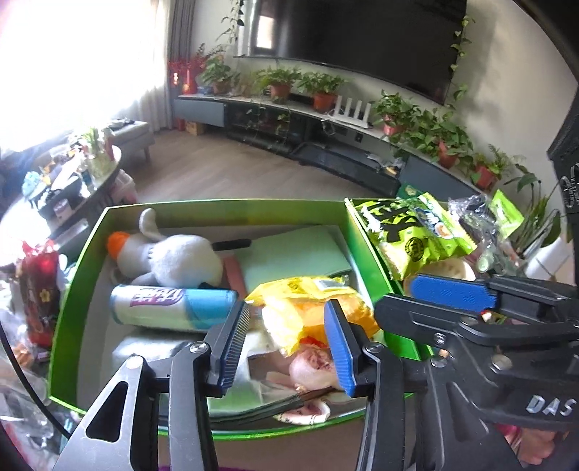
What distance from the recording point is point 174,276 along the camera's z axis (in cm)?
16.6

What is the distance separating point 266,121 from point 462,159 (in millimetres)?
1303

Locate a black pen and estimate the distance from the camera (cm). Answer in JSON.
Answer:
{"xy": [232, 245], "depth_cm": 20.8}

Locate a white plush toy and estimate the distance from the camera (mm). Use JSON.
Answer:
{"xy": [181, 261], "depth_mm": 172}

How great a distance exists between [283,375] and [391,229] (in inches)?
6.32

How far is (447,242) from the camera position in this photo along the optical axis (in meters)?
0.185

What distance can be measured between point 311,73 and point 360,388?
158.4 cm

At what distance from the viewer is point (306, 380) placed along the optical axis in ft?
0.436

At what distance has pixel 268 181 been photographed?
132.7cm

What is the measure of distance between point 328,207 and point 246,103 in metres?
1.556

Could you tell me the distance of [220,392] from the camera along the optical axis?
0.205 ft

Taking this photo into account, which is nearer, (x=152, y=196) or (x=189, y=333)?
(x=189, y=333)

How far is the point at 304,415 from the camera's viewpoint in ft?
0.378

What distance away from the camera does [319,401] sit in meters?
0.131

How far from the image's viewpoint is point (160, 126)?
186.9 centimetres

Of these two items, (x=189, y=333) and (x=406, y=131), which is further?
(x=406, y=131)

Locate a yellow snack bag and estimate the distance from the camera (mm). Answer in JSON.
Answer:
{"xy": [311, 301], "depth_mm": 135}

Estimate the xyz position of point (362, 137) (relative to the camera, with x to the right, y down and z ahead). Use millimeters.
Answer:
(532, -777, 1368)

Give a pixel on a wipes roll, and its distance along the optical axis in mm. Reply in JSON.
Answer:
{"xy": [170, 304], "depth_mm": 147}

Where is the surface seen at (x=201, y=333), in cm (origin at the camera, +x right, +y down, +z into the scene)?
(-6.6, 6.6, 15.3)

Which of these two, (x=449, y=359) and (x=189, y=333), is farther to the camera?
(x=189, y=333)

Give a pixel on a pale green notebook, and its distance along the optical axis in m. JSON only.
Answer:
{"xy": [297, 254], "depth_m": 0.220}
